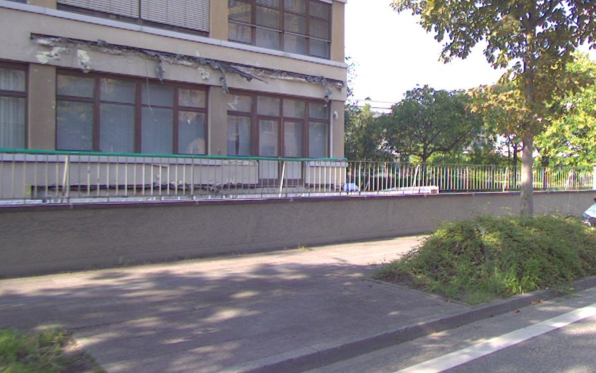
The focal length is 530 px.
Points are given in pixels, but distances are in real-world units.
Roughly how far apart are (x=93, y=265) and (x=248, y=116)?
43.4 feet

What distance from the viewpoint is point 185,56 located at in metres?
18.7

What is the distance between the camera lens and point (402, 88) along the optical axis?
40439 mm

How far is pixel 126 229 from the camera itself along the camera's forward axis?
8599mm

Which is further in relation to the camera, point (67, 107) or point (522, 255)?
point (67, 107)

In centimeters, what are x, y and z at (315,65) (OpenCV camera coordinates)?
(74, -487, 2220)

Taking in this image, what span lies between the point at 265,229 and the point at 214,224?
1.09 meters

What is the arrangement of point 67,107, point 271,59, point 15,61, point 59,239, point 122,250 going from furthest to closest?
point 271,59 > point 67,107 > point 15,61 > point 122,250 > point 59,239

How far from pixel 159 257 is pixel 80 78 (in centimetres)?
1043

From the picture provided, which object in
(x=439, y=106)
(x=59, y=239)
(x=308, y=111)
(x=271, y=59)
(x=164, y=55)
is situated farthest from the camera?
(x=439, y=106)

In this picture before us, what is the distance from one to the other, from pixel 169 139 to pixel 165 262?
11085 millimetres

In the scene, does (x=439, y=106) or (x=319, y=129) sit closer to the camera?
(x=319, y=129)

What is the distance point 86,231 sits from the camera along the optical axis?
8235 mm

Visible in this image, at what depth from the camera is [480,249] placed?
738cm

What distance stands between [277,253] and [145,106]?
10885 millimetres

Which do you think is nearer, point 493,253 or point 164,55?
point 493,253

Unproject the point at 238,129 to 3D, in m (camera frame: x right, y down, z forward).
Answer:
(-2.26, -2.12, 20.70)

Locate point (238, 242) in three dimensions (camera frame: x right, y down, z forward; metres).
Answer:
(-1.08, 0.98, 9.83)

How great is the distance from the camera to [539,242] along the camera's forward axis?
24.8ft

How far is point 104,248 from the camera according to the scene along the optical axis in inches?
331

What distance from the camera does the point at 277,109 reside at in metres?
21.8

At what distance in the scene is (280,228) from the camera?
10.4 m

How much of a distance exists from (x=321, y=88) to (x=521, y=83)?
46.0ft
